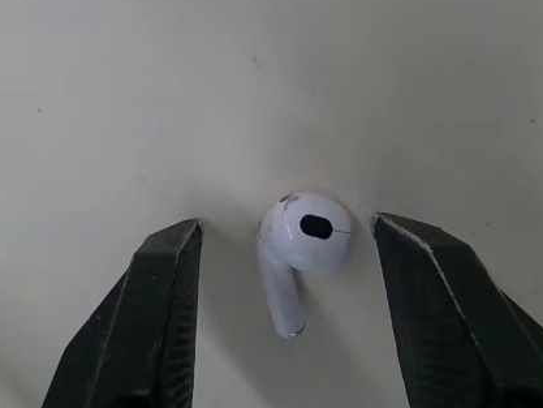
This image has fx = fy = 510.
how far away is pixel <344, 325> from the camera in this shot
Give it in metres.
Relative to the camera, pixel <344, 325> sits at a depth of 0.105 m.
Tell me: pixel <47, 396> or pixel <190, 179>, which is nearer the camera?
Of pixel <47, 396> and pixel <190, 179>, the camera is closer to pixel <47, 396>.
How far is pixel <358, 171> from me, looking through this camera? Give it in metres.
Measured from the camera, pixel <358, 171> is 0.099 m away.
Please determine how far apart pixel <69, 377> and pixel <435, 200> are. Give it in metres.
The direct distance between pixel <69, 377> and pixel <435, 200> works out to 0.071 m.
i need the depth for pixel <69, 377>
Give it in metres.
In camera coordinates, pixel <69, 377> has a depth of 0.062 m.
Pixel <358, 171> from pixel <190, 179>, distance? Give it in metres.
Straight-line distance, pixel <358, 171> to pixel <190, 179>: 0.033 m.
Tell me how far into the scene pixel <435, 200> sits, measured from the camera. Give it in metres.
The distance from the camera to pixel <435, 200> is 0.100 m.
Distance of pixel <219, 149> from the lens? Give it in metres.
The distance from the camera to pixel <219, 149> is 0.099 m.
